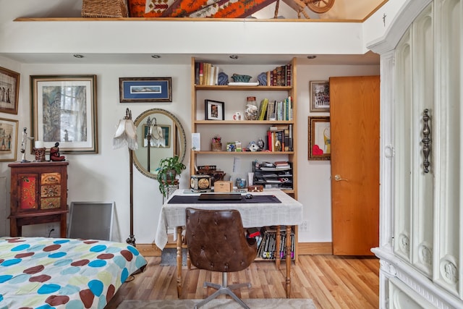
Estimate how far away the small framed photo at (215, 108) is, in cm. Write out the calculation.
Edge pixels: (214, 100), (214, 120)
True span ≈ 23.0 cm
Span in pixels = 120 - 100 = 20 px
Focal length ≈ 260 px
Depth = focal length * true span / span in pixels = 260 * 23.0 / 20 = 299.0 cm
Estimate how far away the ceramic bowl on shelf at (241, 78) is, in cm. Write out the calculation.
Edge pixels: (230, 77), (250, 79)
True span ≈ 22.8 cm
Span in pixels = sqrt((250 - 230)^2 + (79 - 77)^2) = 20 px
Depth = focal length * true span / span in pixels = 260 * 22.8 / 20 = 296.4 cm
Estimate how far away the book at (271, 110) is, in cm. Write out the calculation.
Edge pixels: (273, 100), (271, 120)
True span ≈ 22.9 cm
Span in pixels = sqrt((273 - 271)^2 + (120 - 100)^2) = 20 px
Depth = focal length * true span / span in pixels = 260 * 22.9 / 20 = 297.7 cm
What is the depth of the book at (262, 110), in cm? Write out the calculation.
Edge pixels: (265, 98), (261, 120)
True span ≈ 25.6 cm
Span in pixels = sqrt((265 - 261)^2 + (120 - 98)^2) = 22 px
Depth = focal length * true span / span in pixels = 260 * 25.6 / 22 = 302.5 cm
